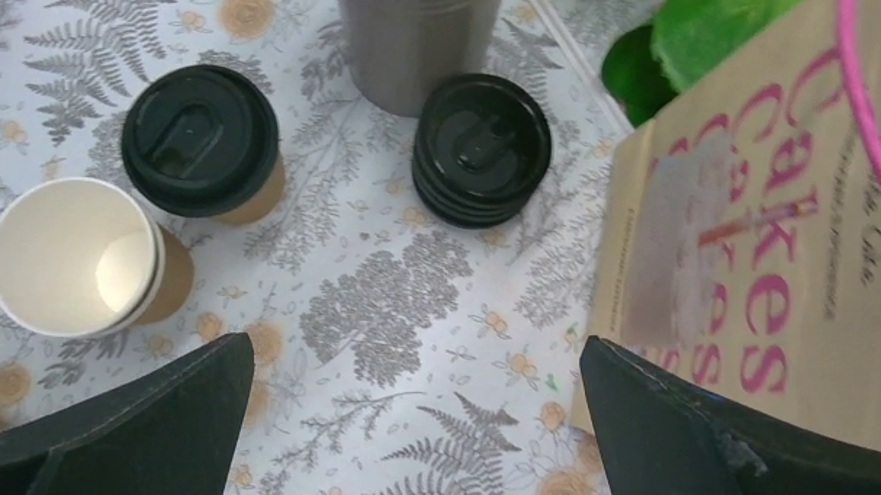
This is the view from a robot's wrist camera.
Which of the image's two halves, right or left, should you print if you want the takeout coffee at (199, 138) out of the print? right
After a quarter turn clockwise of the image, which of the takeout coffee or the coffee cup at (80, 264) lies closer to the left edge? the coffee cup
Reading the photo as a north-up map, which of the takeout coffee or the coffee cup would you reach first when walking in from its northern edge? the takeout coffee
